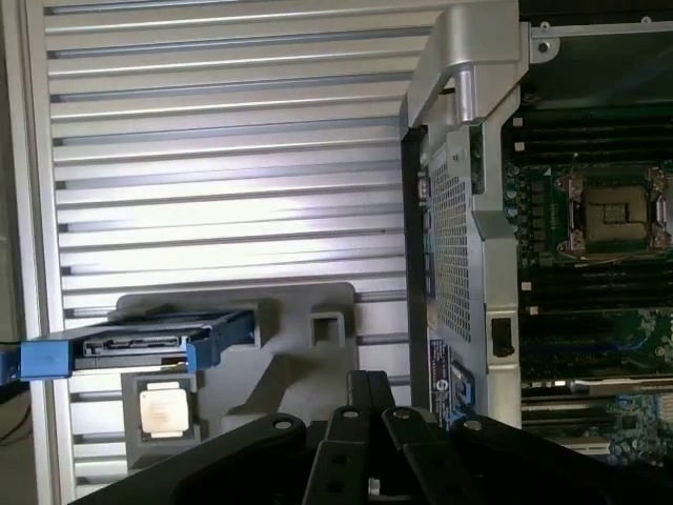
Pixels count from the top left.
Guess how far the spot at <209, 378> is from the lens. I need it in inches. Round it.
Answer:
Around 15 in
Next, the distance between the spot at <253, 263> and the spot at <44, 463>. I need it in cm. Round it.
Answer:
Around 27 cm
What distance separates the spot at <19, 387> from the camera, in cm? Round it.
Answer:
Around 39 cm
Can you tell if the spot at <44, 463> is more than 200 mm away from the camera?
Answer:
Yes
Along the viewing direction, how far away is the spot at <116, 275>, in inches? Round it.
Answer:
Around 15 in
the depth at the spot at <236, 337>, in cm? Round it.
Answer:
Around 30 cm
